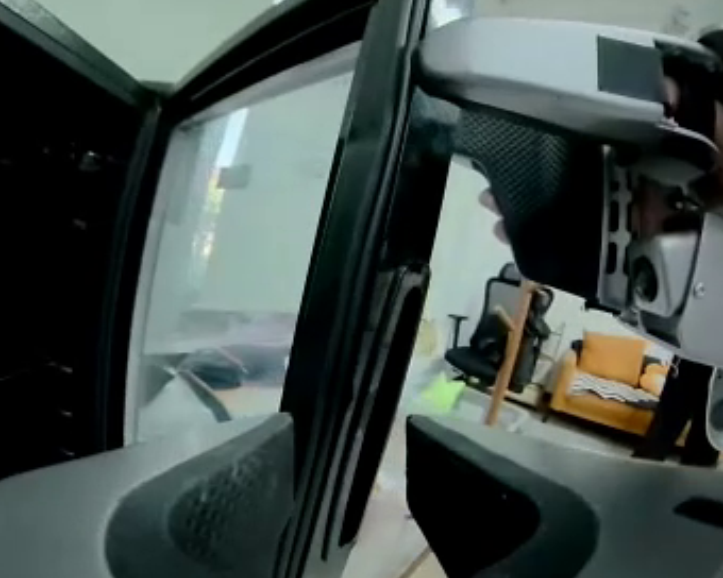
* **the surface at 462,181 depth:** 87.0 in
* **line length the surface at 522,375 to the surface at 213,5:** 55.2 in
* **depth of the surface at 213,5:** 27.5 in
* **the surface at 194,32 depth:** 27.3 in
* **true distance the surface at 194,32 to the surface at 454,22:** 40.9 in
